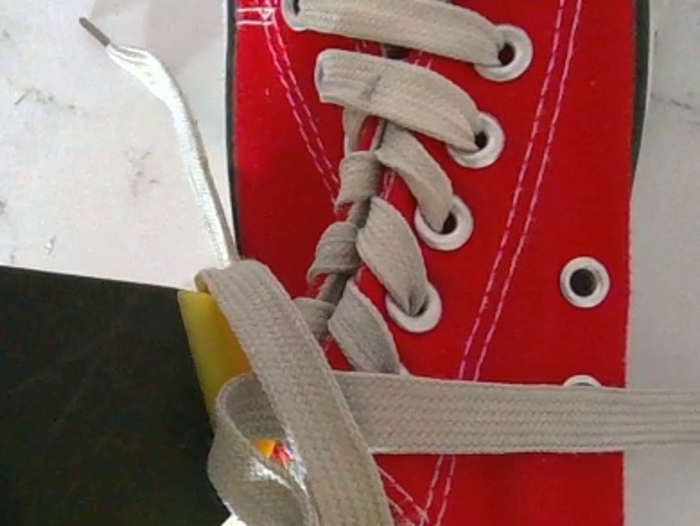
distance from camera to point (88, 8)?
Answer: 21.0 centimeters
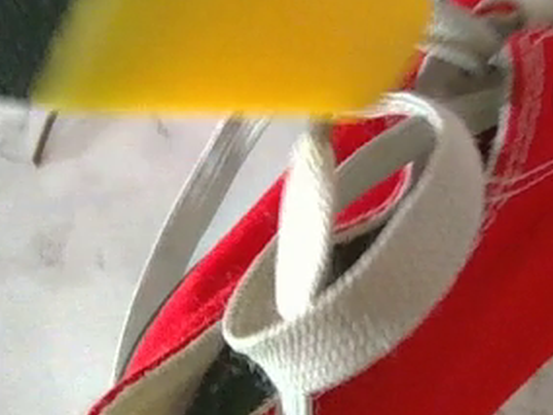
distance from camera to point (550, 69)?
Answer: 12.5 centimeters
